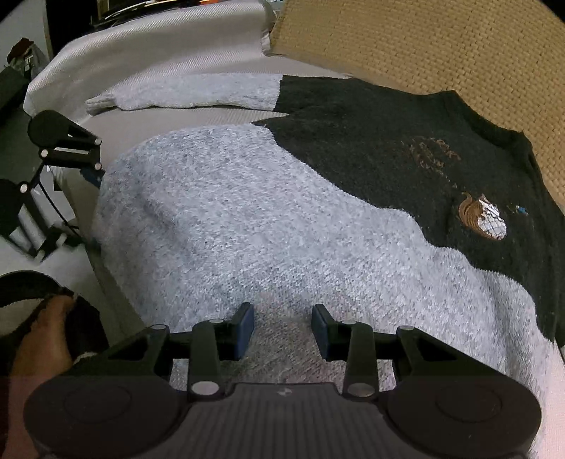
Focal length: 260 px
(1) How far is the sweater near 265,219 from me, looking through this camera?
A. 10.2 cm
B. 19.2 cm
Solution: B
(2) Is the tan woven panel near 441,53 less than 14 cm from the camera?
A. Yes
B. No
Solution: B
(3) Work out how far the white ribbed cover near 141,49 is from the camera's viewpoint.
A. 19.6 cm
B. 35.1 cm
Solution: B
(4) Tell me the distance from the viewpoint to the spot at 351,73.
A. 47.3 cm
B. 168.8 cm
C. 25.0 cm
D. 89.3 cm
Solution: A
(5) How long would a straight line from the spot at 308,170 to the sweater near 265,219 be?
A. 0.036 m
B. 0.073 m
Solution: B
